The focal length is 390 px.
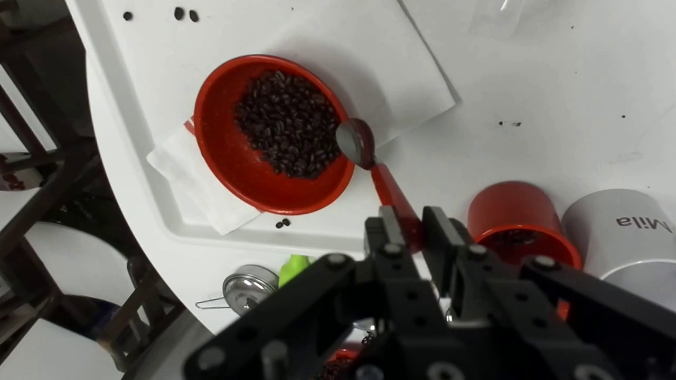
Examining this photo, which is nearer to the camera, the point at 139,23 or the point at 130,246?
the point at 139,23

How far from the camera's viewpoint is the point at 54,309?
4.806 ft

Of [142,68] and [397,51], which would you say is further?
[142,68]

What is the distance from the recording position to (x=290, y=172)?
415 mm

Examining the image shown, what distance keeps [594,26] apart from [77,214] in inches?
66.83

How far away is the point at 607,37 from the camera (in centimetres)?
29.3

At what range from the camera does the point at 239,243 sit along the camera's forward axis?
49.6 centimetres

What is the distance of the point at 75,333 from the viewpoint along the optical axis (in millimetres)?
1413

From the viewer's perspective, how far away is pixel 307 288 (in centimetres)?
10.6

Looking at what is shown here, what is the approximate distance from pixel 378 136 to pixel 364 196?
78 millimetres

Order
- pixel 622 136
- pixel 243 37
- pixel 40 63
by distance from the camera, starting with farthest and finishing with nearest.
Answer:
1. pixel 40 63
2. pixel 243 37
3. pixel 622 136

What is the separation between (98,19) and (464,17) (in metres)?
0.383

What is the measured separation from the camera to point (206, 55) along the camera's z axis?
40.9 centimetres

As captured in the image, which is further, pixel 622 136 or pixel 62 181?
pixel 62 181

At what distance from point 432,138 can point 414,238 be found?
0.226 metres

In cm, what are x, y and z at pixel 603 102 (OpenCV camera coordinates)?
(21.7, -7.2, 31.7)

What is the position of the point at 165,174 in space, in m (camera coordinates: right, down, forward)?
(-0.210, -0.019, 0.470)

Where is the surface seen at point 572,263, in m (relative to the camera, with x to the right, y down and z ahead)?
(0.188, 0.058, 0.310)

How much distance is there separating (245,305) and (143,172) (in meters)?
0.220

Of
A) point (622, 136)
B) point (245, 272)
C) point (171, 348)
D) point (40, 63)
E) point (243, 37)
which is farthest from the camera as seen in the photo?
point (171, 348)

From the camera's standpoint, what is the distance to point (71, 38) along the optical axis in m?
1.114

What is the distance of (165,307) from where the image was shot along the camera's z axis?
4.783ft

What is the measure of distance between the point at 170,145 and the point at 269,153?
12.9 centimetres
